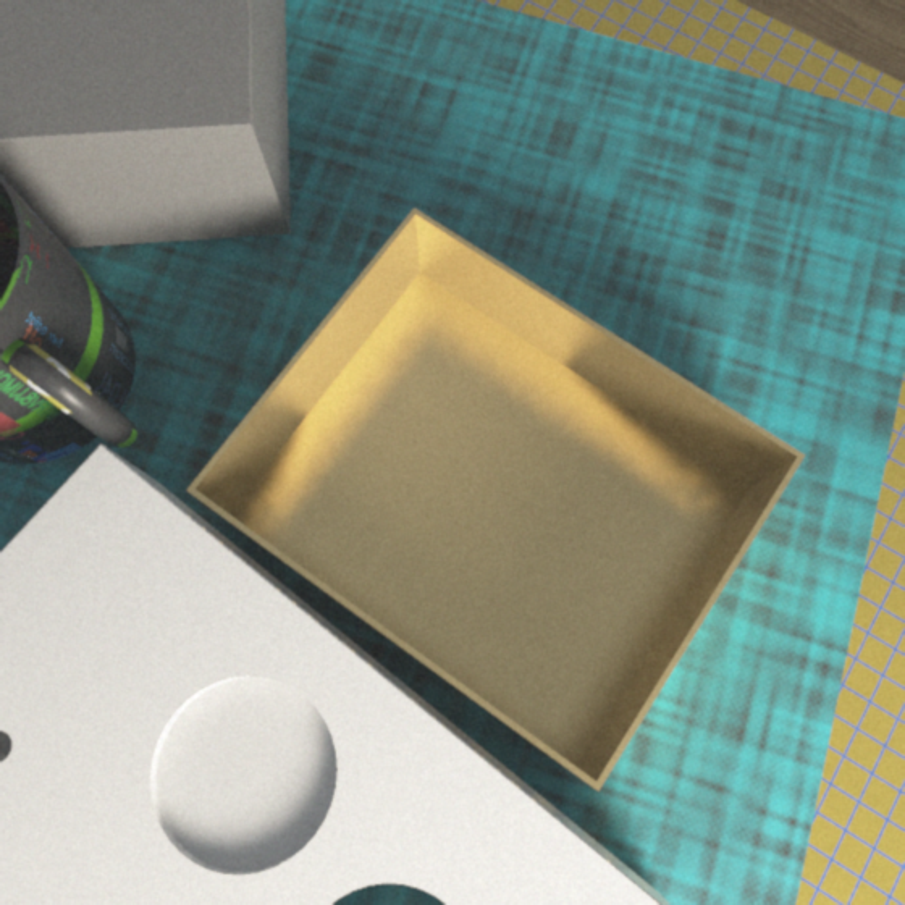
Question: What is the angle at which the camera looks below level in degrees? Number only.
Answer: 75

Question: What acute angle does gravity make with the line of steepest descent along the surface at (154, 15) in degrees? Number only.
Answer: 90

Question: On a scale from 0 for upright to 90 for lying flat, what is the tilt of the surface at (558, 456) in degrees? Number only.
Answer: 90

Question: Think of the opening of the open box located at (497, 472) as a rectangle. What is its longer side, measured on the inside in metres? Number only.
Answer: 0.144

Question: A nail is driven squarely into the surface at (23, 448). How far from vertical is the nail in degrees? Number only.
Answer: 89

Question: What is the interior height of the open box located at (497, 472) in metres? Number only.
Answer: 0.041

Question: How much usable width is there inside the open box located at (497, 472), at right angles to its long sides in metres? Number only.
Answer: 0.114

